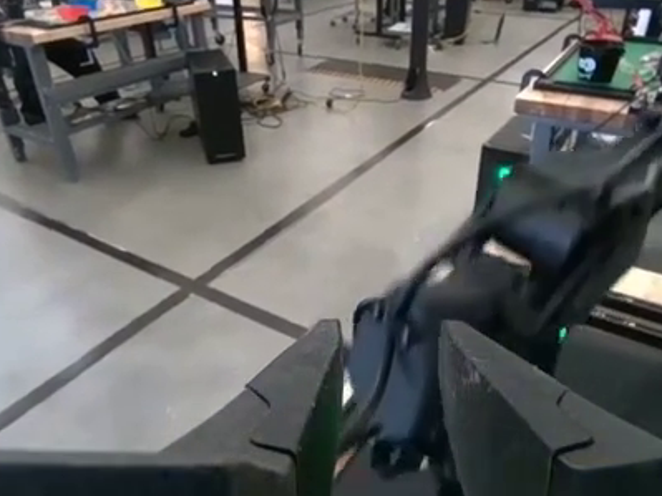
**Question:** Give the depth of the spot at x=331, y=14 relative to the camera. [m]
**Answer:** approximately 6.328 metres

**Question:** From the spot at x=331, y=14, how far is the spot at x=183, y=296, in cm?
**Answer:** approximately 505.3 centimetres

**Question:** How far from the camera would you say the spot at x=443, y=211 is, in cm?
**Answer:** approximately 282.2 centimetres

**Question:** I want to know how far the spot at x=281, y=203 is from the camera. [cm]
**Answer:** approximately 296.6 centimetres

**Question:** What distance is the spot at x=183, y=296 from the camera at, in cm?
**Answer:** approximately 227.3 centimetres

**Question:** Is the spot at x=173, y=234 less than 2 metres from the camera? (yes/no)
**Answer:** no

